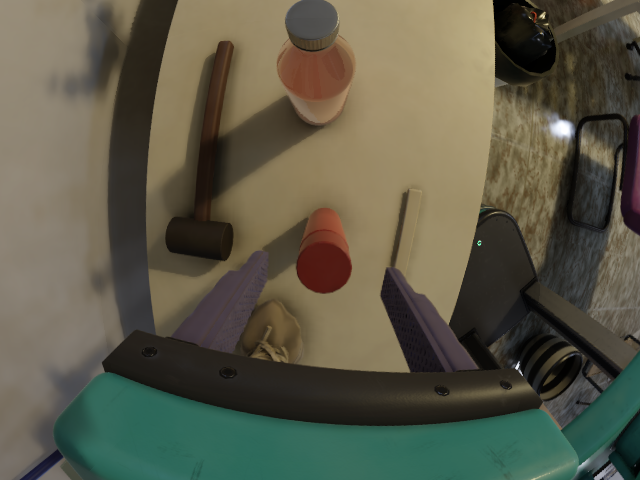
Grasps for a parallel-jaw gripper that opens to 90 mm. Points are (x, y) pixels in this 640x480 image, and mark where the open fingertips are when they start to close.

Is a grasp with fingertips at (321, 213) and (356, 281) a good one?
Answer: Yes

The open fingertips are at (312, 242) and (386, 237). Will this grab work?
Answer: No

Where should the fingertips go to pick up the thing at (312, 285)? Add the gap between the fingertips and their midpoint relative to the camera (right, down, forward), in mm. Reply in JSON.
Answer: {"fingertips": [[287, 255], [360, 256]], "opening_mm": 67, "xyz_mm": [4, 15, 257]}

